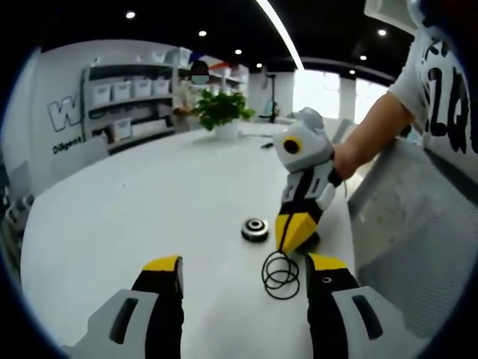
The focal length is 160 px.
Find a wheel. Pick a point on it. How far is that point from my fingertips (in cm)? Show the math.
Where the fingertips would meet: at (246, 258), depth ≈ 11.6 cm
Wheel: at (255, 229), depth ≈ 23.0 cm
Ahead = object depth − fingertip depth = 23.0 − 11.6 = 11.4 cm
Right of the fingertips ≈ 1.6 cm
Down from the fingertips ≈ 1.1 cm
Total distance = √(ahead² + right² + down²) = √(11.4² + 1.6² + 1.1²) = 11.6 cm
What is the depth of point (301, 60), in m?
3.600
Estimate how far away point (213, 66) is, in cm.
309.5
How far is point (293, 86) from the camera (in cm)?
425.4
